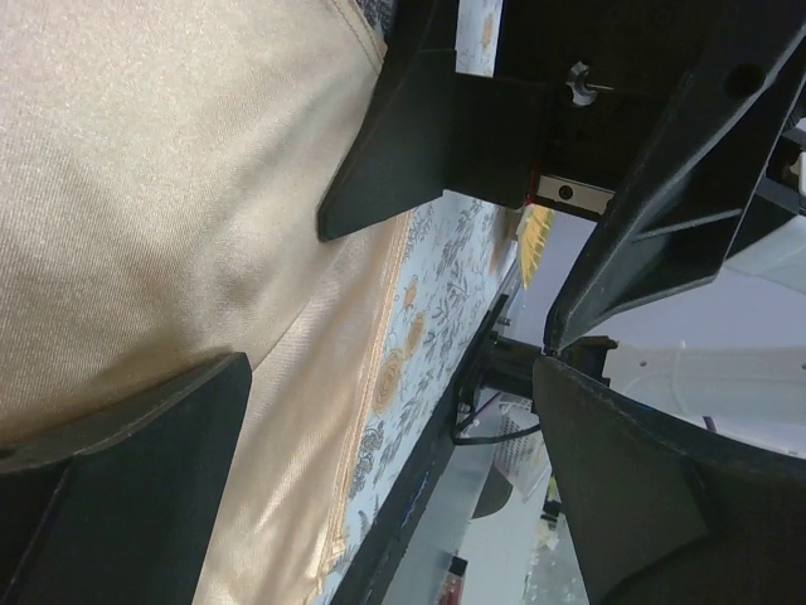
end effector tip to the cloth at (180, 132) distance (centimeters) = 8
